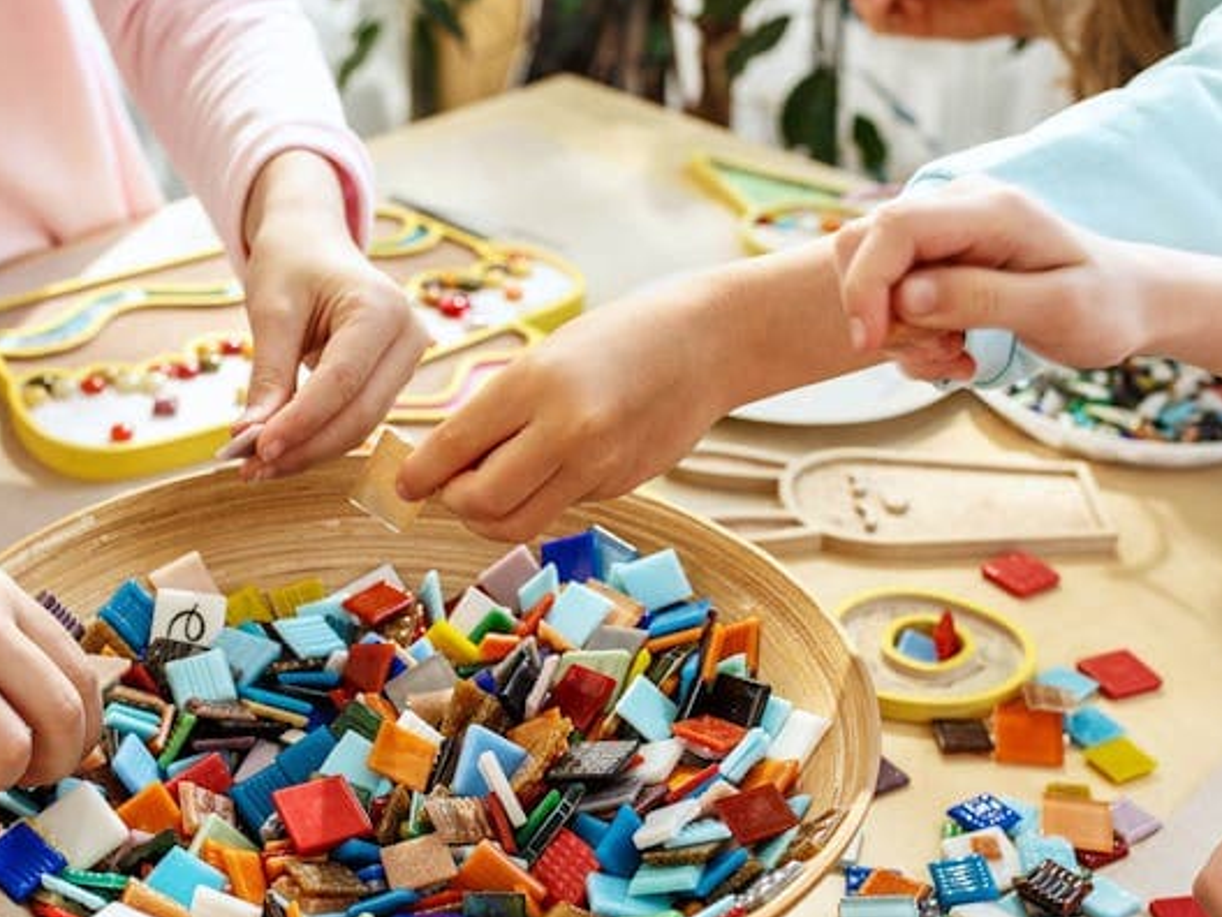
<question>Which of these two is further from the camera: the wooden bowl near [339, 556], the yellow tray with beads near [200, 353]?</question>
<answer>The yellow tray with beads.</answer>
